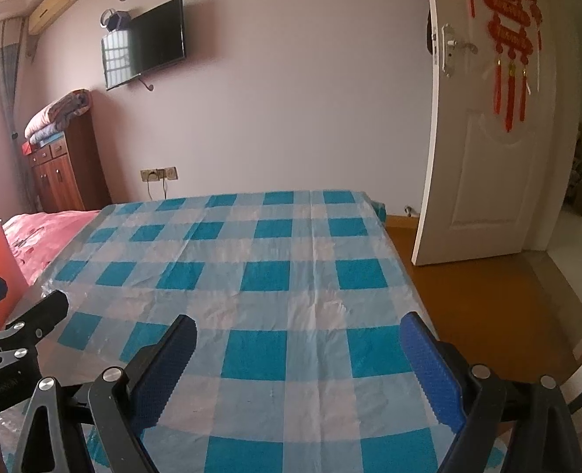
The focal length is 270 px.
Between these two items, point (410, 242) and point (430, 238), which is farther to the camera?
point (410, 242)

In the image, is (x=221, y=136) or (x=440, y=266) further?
(x=221, y=136)

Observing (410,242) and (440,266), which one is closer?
(440,266)

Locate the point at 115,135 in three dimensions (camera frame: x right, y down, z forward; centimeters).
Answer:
(-133.1, -76.8, 162.5)

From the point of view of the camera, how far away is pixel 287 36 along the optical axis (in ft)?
3.679

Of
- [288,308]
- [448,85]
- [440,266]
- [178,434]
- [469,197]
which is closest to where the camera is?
[178,434]

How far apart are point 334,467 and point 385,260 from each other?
0.844ft

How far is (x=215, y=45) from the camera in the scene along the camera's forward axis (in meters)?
1.197

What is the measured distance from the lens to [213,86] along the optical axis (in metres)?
1.338

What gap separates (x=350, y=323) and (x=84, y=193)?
225.0 centimetres

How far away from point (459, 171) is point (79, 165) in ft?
7.993

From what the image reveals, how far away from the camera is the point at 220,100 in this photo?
54.33 inches

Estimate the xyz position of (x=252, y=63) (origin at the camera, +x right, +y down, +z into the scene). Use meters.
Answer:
(-0.215, -0.935, 1.234)

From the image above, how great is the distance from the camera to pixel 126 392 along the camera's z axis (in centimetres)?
6.3

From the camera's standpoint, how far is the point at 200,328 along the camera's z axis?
0.254 m

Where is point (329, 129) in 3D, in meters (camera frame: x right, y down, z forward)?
(0.205, -0.572, 1.360)

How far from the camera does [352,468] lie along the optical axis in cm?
13.2

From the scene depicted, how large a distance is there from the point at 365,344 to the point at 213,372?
0.141 m

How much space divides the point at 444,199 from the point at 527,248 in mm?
887

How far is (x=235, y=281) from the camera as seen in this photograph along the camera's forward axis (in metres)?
0.315

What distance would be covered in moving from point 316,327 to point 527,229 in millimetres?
1589

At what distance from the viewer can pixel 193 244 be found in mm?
389

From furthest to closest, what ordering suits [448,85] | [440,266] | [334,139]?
1. [334,139]
2. [440,266]
3. [448,85]
